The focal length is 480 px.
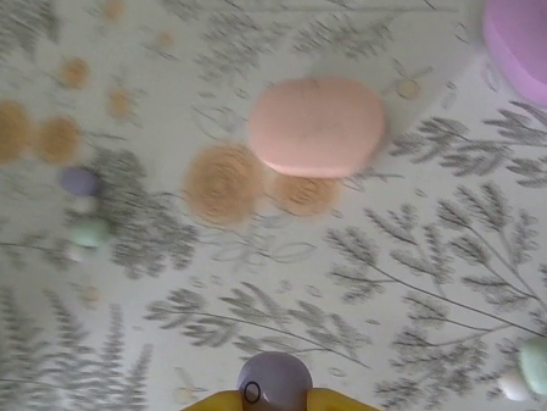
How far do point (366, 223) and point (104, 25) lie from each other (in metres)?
0.187

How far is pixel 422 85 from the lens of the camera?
22.0cm

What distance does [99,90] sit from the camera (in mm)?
268

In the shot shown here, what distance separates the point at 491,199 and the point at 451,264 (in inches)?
1.27

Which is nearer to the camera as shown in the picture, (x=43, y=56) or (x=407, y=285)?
(x=407, y=285)

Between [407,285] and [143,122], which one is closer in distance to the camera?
[407,285]

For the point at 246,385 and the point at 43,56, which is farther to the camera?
the point at 43,56

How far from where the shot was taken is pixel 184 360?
227mm

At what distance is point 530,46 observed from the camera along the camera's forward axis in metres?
0.185

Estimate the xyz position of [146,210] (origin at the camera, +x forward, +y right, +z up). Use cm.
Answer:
(24.7, -6.6, -0.3)

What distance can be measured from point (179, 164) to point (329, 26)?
0.331ft

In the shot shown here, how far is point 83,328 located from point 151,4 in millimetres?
181

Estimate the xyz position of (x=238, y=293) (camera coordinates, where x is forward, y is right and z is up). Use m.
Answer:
(0.226, -0.017, -0.042)

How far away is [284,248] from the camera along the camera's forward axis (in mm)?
224

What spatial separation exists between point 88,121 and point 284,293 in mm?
147

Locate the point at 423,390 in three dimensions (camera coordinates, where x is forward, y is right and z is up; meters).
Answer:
(0.196, 0.063, -0.078)

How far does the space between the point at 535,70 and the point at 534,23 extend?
1.8cm

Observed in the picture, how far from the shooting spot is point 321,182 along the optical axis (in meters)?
0.225

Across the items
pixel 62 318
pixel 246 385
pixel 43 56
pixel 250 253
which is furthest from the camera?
pixel 43 56

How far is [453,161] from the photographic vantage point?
0.689ft

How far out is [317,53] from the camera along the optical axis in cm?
23.7

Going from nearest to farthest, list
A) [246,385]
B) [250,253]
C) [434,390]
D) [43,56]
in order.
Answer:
1. [246,385]
2. [434,390]
3. [250,253]
4. [43,56]

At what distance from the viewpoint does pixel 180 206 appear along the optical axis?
24.2 centimetres
